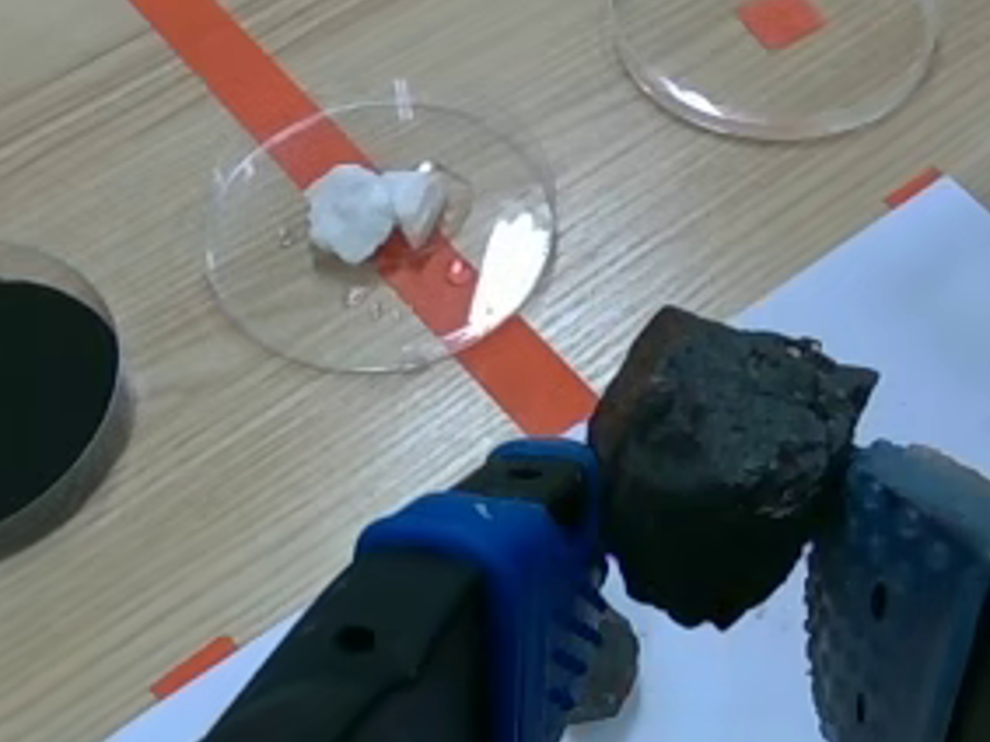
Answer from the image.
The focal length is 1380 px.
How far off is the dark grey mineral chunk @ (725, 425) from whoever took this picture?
11.9 cm
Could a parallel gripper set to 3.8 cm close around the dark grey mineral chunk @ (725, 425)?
Yep
